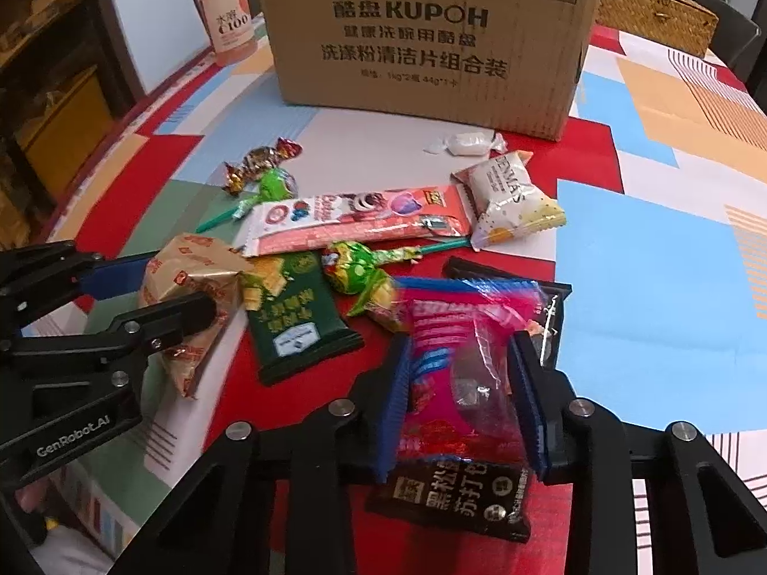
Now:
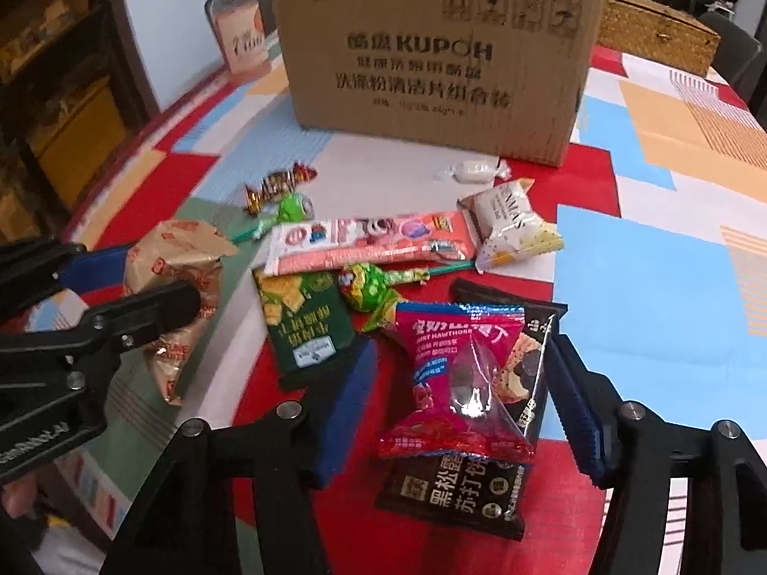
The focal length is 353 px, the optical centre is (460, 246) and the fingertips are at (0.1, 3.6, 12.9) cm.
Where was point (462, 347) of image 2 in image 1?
[464, 334]
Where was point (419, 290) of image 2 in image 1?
[410, 270]
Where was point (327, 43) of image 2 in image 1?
[312, 12]
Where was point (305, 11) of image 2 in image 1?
out of view
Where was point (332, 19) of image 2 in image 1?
out of view
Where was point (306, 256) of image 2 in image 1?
[287, 235]
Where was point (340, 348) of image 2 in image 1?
[325, 334]
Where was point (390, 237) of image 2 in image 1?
[378, 213]
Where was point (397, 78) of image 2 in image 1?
[386, 47]
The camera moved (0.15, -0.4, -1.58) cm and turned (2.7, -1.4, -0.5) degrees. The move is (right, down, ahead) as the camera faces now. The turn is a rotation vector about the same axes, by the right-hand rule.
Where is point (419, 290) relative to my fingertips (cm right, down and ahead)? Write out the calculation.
Match in image 1: (410, 270)
Lens distortion: small
Without the rotation = (410, 270) rotated by (-2.7, 1.4, 0.5) degrees = (418, 286)
Parallax in y = 286 - 290 = -4 px, too small to triangulate
Depth ≈ 19.5 cm
Right of the camera = (x - centre x) * depth / focal length = (419 - 460) * 19.5 / 353 = -2.3 cm
Down from the camera = (y - centre y) * depth / focal length = (290 - 246) * 19.5 / 353 = 2.4 cm
From the fingertips = (right, down, depth) - fingertips = (-2.3, 2.4, 19.5) - (0.1, 3.6, 12.9) = (-2.4, -1.2, 6.6) cm
Is that point where the fingertips would close? no
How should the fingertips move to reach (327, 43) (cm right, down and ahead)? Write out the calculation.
Match in image 1: (312, 12)
Lens distortion: too large to triangulate
Depth ≈ 21.2 cm
Right of the camera ≈ -9.6 cm
Down from the camera ≈ -14.8 cm
From the fingertips = (right, down, depth) - fingertips = (-9.6, -14.8, 21.2) - (0.1, 3.6, 12.9) = (-9.7, -18.4, 8.3) cm
Is that point where the fingertips would close? no
